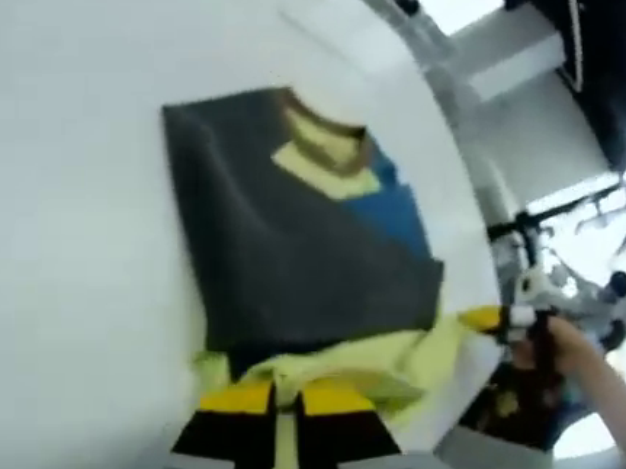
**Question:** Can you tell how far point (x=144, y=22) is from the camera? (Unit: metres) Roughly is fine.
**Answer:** Point (x=144, y=22) sits about 0.18 metres away.

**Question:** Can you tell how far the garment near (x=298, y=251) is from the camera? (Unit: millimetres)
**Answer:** I'd estimate 209 millimetres.

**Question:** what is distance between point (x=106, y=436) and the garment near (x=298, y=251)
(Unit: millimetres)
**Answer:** approx 162 millimetres

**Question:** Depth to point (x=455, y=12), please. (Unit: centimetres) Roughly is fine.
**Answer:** Close to 338 centimetres.

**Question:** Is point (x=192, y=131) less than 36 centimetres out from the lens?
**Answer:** yes

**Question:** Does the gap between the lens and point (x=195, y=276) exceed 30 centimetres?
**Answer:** no

